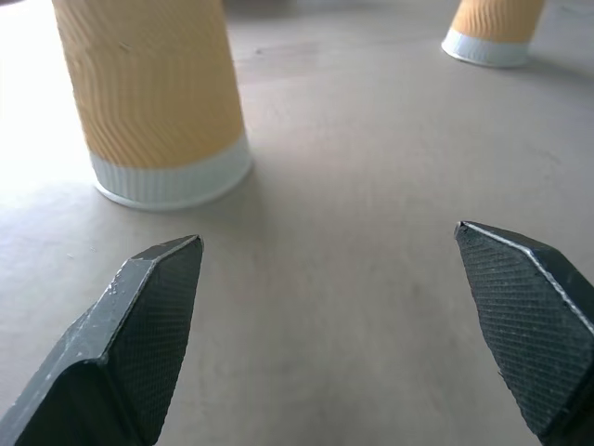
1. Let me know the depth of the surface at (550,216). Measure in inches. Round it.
7in.
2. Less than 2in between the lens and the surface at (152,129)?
Nope.
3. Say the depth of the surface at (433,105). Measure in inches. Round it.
10in.
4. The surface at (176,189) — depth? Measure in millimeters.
155mm.
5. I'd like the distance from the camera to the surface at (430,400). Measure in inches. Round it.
4in.
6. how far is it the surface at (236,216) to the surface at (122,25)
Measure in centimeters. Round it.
8cm.
